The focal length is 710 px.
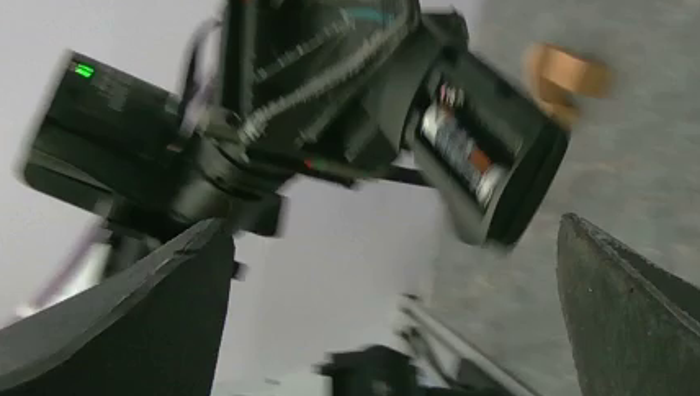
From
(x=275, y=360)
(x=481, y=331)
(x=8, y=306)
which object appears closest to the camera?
(x=481, y=331)

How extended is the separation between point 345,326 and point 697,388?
2.656 ft

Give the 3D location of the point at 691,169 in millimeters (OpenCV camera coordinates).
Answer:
(207, -17, 414)

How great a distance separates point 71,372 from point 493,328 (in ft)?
1.932

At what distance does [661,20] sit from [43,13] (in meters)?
0.630

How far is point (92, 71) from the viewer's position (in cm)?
33.5

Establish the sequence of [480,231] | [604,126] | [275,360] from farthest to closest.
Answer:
1. [275,360]
2. [604,126]
3. [480,231]

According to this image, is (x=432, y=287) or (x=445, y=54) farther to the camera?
(x=432, y=287)

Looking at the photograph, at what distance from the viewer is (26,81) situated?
77.7cm

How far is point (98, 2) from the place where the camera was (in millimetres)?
782

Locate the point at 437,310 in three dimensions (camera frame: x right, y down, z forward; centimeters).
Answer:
(9.7, 12.1, 77.6)

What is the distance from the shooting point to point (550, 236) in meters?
0.566

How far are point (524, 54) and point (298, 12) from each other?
444 millimetres

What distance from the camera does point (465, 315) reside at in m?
0.702

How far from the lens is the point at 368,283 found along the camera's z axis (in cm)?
87.7

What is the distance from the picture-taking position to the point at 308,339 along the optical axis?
2.845 feet

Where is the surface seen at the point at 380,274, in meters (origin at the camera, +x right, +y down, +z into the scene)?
(0.039, 0.092, 0.878)

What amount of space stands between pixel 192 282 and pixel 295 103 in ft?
0.426

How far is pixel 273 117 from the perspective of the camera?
252mm

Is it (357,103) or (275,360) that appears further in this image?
(275,360)

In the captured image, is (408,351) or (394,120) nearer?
(394,120)

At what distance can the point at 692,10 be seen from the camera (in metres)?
0.434

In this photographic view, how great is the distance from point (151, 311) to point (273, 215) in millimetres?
276
